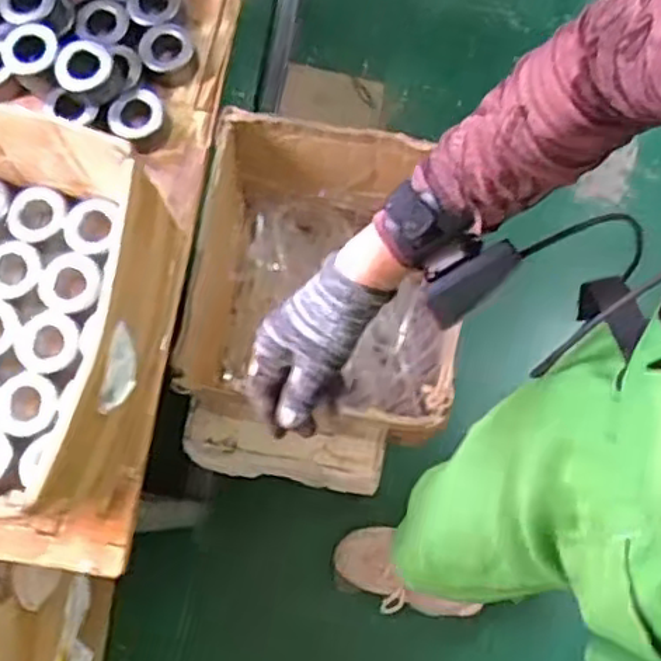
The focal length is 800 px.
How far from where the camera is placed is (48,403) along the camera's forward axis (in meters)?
0.767

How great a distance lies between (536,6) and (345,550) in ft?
3.688

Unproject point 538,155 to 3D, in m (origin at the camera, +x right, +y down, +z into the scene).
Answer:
(0.124, -0.105, 0.471)

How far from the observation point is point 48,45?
0.839m

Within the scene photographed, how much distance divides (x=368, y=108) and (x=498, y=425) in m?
0.952

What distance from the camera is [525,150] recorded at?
0.469m

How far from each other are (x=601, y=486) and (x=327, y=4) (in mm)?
1324

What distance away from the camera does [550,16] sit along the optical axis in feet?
5.273

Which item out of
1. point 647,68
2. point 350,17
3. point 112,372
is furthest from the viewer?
point 350,17

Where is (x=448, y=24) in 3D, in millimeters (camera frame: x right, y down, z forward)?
(241, -625, 1595)

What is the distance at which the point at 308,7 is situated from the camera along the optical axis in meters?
1.571

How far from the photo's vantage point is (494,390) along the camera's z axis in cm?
134.0

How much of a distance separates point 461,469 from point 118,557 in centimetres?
34.3

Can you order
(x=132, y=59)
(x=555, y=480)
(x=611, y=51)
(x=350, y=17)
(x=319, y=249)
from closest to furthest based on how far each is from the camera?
(x=611, y=51) → (x=555, y=480) → (x=132, y=59) → (x=319, y=249) → (x=350, y=17)

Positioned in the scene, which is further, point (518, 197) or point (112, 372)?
point (112, 372)

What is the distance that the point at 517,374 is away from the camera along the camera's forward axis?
132.9 cm

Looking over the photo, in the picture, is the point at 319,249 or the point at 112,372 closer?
the point at 112,372

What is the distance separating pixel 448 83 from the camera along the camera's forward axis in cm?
162.3

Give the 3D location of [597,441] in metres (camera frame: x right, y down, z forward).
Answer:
(0.180, 0.074, 0.542)

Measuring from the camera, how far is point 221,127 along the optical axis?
34.01 inches

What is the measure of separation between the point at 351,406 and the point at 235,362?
0.171m

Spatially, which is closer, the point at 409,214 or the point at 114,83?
the point at 409,214

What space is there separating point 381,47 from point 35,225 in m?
1.044
